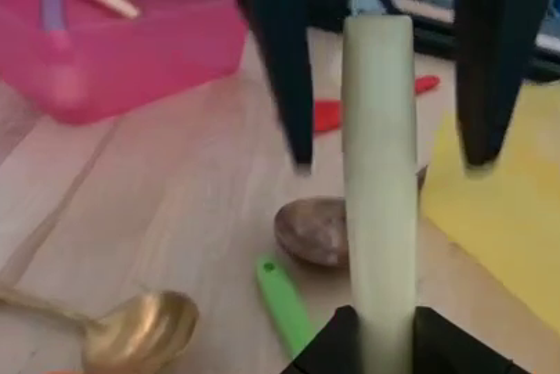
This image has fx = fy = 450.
In the wrist camera image, does the gripper need to move up or down to point straight at the pale handle at (379, 205)?
A. up
B. down
A
Find the distance between the pale handle at (379, 205) and the camera.
A. 10.4cm
B. 21.8cm
A
